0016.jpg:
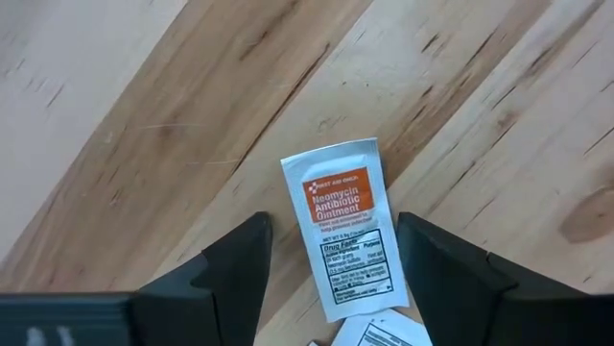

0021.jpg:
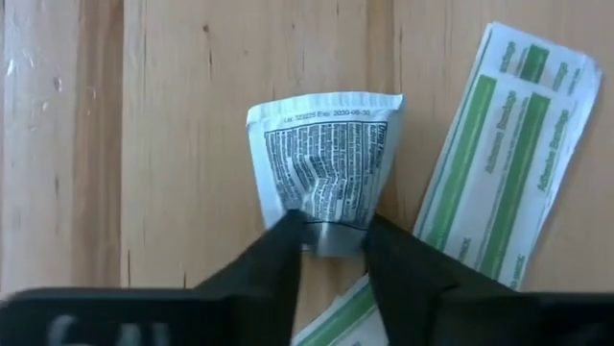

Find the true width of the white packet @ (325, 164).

1.5 inches

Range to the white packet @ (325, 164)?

3.2 inches

